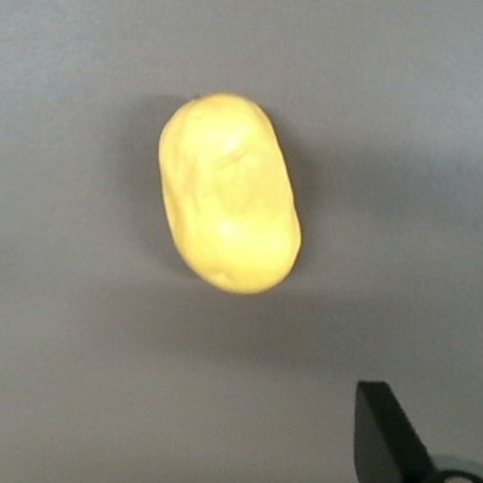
max dimension of the potato at (x=225, y=176) (centimeters): 9
the potato at (x=225, y=176) measured width (centimeters): 5
camera range to the potato at (x=225, y=176) (centimeters): 26
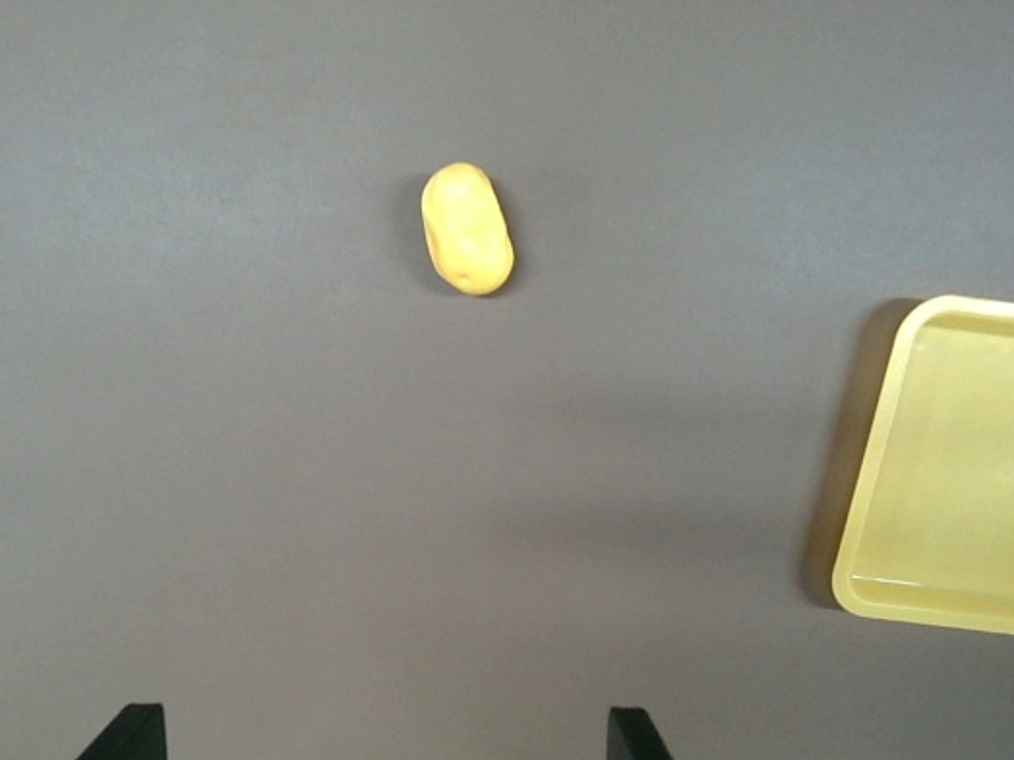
camera range to the potato at (x=461, y=213) (centimeters): 52
